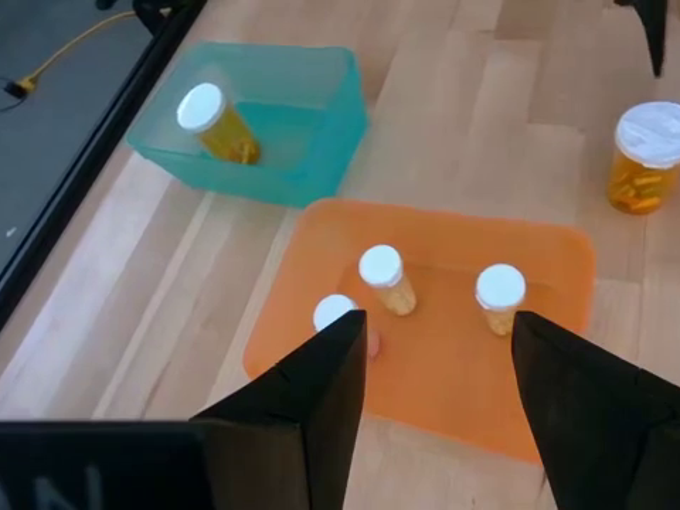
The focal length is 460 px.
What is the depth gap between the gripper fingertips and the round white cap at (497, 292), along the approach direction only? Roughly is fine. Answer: roughly 14 cm
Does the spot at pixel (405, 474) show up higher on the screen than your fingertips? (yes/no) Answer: no
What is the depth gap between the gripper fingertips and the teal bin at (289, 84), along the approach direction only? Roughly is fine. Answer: roughly 37 cm
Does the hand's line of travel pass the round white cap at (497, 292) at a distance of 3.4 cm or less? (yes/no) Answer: no
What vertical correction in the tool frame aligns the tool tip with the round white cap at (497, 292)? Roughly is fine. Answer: down by 5 cm
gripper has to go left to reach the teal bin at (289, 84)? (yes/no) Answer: yes
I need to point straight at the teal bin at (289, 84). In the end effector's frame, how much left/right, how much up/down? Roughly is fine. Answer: left by 11 cm / up by 6 cm
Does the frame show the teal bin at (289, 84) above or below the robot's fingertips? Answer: above
